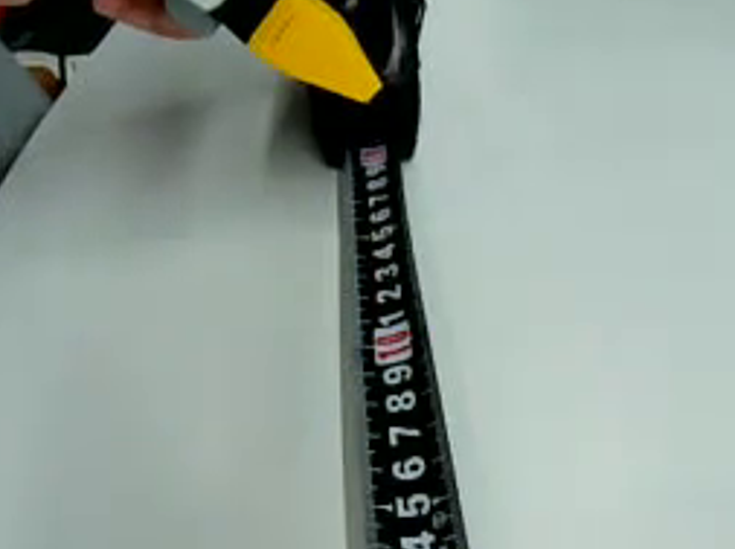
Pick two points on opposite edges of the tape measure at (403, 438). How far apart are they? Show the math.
Real span ≈ 2.3 cm
Endpoints: (355, 446), (444, 432)
Span in the image = √((444 - 355)² + (446 - 432)²) = 90 px
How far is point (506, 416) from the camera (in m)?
0.17
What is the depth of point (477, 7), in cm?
35.5
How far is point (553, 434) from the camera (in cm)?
17.2
